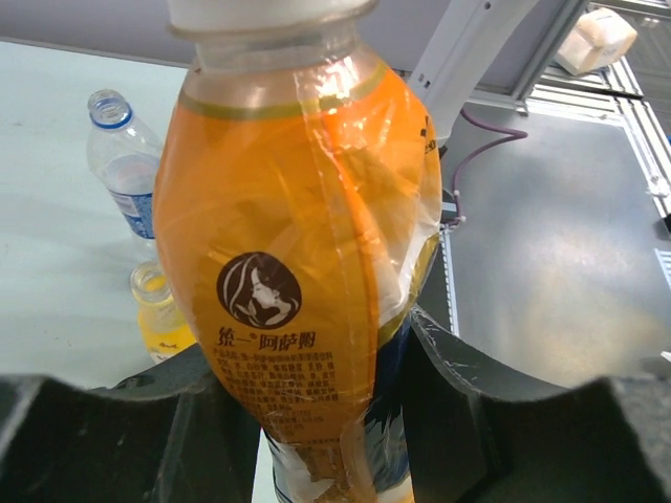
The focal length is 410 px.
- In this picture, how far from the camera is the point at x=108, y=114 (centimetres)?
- 32.3 centimeters
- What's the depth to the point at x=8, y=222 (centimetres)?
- 50.5 centimeters
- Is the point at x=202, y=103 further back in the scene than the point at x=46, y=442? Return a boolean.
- true
